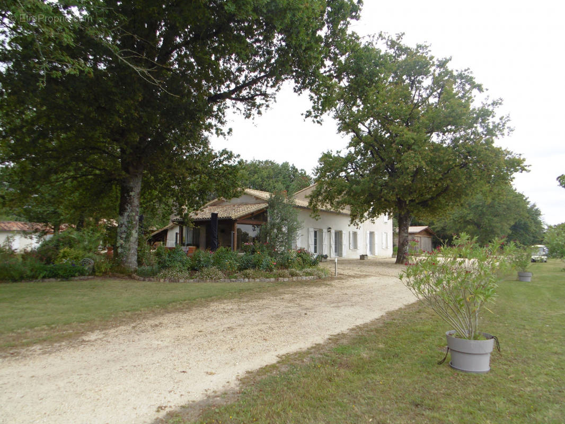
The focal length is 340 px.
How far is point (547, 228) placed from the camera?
14523 millimetres

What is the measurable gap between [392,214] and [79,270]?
1890 centimetres

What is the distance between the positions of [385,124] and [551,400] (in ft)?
56.5

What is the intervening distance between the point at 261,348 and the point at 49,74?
8.55 meters

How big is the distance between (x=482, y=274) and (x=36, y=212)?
2012 centimetres

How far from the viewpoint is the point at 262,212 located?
18.8 m

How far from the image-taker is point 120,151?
1223 centimetres

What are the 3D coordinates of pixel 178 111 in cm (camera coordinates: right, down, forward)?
(-310, -301, 1016)

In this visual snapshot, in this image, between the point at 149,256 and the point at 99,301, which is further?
the point at 149,256

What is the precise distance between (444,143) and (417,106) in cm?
260

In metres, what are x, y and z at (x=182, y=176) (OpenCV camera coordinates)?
(-3.93, -1.40, 13.34)

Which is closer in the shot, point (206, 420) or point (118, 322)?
point (206, 420)

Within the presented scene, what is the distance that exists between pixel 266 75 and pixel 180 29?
3049 mm

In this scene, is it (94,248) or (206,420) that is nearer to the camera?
(206,420)

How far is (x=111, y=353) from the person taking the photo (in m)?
4.26

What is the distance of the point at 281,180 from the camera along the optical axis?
137 ft

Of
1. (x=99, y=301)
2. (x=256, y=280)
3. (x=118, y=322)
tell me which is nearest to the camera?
(x=118, y=322)

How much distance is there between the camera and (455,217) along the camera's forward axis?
121 ft

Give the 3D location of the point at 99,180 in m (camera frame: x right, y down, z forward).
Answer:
(-7.27, -1.25, 13.55)

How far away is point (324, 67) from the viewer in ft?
35.2

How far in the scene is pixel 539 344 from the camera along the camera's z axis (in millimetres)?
4656

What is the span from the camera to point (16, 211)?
16078 millimetres

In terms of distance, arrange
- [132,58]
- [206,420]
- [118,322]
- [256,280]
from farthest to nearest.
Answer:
[256,280] > [132,58] > [118,322] > [206,420]
